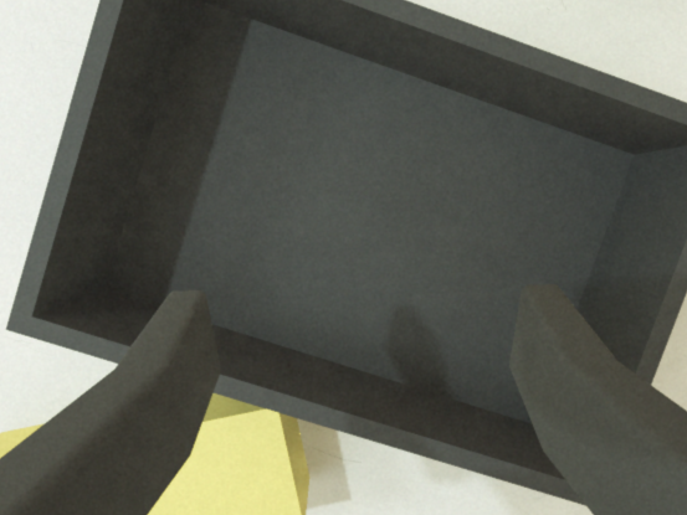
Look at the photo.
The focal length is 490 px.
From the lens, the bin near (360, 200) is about 22 centimeters away.
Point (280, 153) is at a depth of 22 centimeters.
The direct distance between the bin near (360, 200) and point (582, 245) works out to 10 centimeters.
